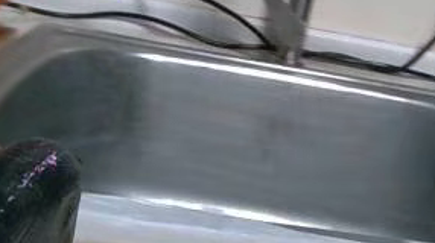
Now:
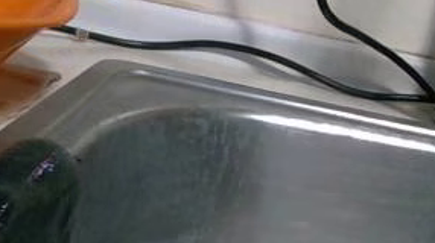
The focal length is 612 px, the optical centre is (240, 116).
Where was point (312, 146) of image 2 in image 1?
[184, 74]
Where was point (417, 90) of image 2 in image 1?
[258, 41]
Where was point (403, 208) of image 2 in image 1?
[246, 113]
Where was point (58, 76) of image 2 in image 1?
[16, 31]
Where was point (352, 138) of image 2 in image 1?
[209, 68]
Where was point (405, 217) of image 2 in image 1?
[247, 119]
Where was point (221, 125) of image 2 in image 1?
[124, 61]
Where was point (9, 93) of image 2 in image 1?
out of view
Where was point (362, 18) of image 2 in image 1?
out of view
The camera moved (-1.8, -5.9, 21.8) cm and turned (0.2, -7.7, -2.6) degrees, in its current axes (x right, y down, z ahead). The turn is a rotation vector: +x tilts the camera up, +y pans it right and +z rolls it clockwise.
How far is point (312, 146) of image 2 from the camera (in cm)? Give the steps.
In image 1: (184, 74)
Lens distortion: small
With the camera's turn undone = (184, 74) rotated by (-0.2, 7.7, 2.6) degrees = (268, 76)
Parallax in y = 76 - 146 = -70 px
Pixels from centre = 76 - 116 = -40 px
Depth = (focal length * move down - pixels from centre * move ahead) / parallax = (612 * (-5.9) - (-40) * 21.8) / (-70) = (-3610.8 - (-872)) / (-70) = -2738.8 / (-70) = 39.1 cm
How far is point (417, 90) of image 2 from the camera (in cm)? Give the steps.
In image 1: (258, 41)
Lens distortion: small
With the camera's turn undone = (258, 41) rotated by (-0.2, 7.7, 2.6) degrees = (345, 45)
Parallax in x = 345 - 417 = -72 px
Pixels from centre = 345 - 240 = 105 px
Depth = (focal length * move right - pixels from centre * move ahead) / parallax = (612 * (-1.8) - 105 * 21.8) / (-72) = (-1101.6 - 2289) / (-72) = -3390.6 / (-72) = 47.1 cm
